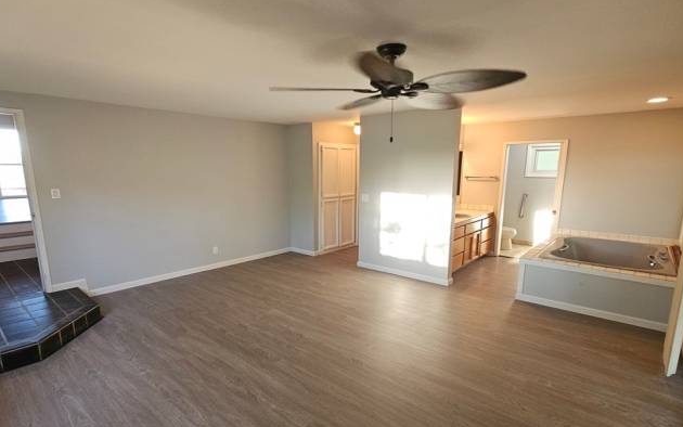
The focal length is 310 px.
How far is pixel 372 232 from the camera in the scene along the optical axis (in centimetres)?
494

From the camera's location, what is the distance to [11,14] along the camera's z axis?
5.25 ft

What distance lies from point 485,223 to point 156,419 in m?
5.16

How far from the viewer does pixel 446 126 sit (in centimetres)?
403

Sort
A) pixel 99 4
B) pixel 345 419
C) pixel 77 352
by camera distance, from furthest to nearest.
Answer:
pixel 77 352 > pixel 345 419 > pixel 99 4

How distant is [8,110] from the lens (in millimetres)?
3269

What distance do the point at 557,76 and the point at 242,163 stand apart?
4330 mm

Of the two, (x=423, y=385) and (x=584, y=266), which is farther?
(x=584, y=266)

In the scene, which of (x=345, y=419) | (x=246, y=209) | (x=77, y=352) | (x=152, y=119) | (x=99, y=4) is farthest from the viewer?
(x=246, y=209)

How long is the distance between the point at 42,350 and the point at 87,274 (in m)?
1.43

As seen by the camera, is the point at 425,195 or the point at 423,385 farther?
the point at 425,195

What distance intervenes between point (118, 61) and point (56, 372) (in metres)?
2.42

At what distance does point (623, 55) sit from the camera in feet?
6.70

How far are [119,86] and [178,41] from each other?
153 cm

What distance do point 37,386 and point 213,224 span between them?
9.35 ft

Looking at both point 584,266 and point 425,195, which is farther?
point 425,195

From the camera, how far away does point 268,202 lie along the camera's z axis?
5671 mm

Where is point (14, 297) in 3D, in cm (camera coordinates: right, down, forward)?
(-355, 91, 349)

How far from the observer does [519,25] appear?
164 cm

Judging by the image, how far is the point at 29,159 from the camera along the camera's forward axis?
3.40 metres

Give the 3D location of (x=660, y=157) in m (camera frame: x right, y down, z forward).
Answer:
(4.24, -0.74, 4.09)

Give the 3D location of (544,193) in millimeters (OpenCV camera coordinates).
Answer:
(3990, -393, 6078)

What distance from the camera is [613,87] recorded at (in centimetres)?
285
